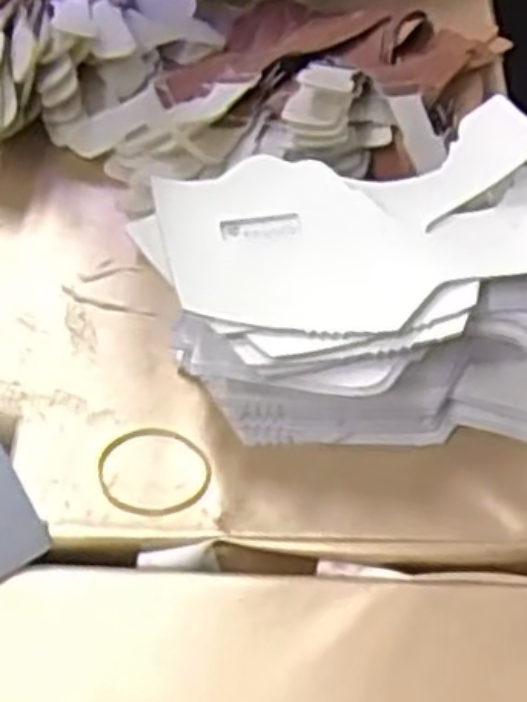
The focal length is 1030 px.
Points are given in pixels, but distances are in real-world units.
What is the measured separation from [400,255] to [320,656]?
16.4 centimetres

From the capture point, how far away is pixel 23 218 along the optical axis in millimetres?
547

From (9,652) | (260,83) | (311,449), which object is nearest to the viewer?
(9,652)

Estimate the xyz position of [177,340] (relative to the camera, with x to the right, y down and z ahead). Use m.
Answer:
(-0.036, -0.004, 0.431)

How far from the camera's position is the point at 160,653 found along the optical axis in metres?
0.391

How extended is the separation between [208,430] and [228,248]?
8.0 cm

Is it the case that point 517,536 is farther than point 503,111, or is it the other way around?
point 503,111

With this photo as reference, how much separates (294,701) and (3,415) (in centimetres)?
18.2

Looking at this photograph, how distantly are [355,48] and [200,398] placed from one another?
22.1 cm

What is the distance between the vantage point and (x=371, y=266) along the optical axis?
1.402 ft

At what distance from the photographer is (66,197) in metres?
0.551

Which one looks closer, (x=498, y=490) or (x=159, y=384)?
(x=498, y=490)

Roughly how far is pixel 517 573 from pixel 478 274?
122mm

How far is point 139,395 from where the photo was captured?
46.5 cm

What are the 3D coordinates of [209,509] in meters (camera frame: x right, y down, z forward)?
(-0.022, 0.065, 0.422)

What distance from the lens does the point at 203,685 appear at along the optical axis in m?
0.381

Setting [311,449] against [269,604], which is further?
[311,449]

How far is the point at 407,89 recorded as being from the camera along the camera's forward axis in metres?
0.507

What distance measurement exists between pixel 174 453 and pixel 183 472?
0.011 metres

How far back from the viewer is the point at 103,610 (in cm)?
40.5

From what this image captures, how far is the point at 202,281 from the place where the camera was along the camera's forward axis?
41.6 cm

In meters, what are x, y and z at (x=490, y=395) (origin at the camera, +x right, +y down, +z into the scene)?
(0.097, 0.019, 0.443)

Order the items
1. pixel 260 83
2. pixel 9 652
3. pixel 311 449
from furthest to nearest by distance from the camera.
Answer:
pixel 260 83, pixel 311 449, pixel 9 652
